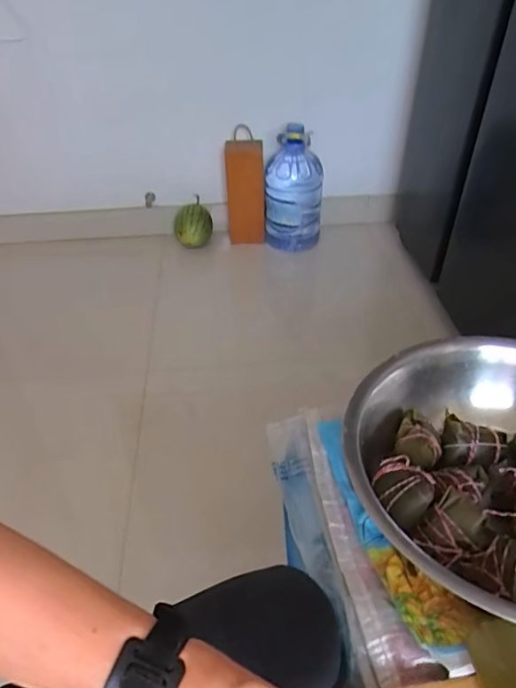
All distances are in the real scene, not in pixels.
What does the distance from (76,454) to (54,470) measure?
0.093 meters

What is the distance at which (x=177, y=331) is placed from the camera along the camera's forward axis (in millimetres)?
1927

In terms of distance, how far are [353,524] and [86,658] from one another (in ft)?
1.252

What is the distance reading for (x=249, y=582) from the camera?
1.512 feet

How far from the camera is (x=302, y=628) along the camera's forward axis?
45.0 centimetres

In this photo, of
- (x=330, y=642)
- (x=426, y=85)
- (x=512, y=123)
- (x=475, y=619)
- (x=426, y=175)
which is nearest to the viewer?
(x=330, y=642)

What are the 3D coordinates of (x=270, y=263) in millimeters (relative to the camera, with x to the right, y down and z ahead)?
(48, -298, 1876)

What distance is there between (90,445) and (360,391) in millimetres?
1339

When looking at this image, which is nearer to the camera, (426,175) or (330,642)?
(330,642)

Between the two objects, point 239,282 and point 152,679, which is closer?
point 152,679

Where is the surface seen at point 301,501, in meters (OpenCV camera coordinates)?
(0.053, 0.191, 0.612)

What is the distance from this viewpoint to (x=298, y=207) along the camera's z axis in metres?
1.888

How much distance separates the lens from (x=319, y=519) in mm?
595

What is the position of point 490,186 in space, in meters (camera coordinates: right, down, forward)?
(0.644, -0.435, 1.396)

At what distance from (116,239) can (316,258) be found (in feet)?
2.701

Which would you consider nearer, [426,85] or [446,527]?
[446,527]

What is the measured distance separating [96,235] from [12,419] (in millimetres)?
818

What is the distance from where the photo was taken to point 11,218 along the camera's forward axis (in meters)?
2.011

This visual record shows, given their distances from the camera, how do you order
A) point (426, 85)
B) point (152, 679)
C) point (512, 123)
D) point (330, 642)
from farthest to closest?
point (426, 85), point (512, 123), point (330, 642), point (152, 679)

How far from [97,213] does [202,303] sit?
0.584 m

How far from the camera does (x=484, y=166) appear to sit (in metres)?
1.347

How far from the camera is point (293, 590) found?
458 millimetres

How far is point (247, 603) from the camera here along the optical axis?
0.450m
